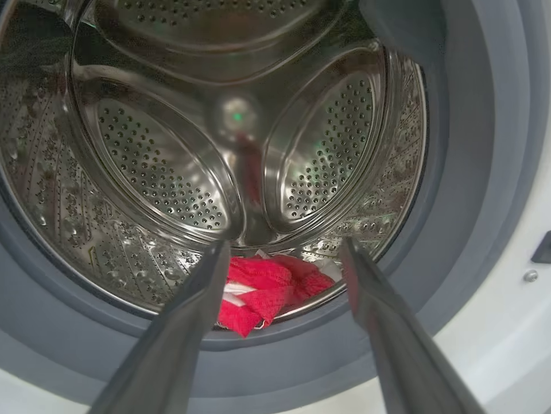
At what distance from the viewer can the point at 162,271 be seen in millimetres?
461

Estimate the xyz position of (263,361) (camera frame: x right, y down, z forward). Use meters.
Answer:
(-0.010, 0.128, 0.223)

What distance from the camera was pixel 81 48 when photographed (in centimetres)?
41.5

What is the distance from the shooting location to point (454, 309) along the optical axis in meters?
0.173

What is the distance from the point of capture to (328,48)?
17.07 inches

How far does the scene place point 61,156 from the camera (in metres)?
0.420

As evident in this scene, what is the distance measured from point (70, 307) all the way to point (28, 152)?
0.260 m

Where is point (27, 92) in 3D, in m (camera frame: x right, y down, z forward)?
(-0.314, -0.146, 0.357)

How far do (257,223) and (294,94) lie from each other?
0.818 feet

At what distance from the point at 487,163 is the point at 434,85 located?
0.065 metres

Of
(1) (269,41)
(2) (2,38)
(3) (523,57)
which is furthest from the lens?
(1) (269,41)

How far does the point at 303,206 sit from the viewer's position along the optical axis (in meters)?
0.547

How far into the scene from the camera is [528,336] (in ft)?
0.612

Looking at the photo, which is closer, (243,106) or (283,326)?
(283,326)

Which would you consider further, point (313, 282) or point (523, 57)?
point (313, 282)

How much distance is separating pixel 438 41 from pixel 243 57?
0.344m

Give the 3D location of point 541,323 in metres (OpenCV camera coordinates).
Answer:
(0.191, 0.083, 0.182)

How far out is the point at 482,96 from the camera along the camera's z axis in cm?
12.8

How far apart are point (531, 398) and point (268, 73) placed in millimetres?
489

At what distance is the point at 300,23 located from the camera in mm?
431

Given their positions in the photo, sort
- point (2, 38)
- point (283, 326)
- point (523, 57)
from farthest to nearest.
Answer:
point (283, 326)
point (2, 38)
point (523, 57)

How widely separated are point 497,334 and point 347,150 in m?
0.369

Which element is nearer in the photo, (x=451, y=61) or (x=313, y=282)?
(x=451, y=61)
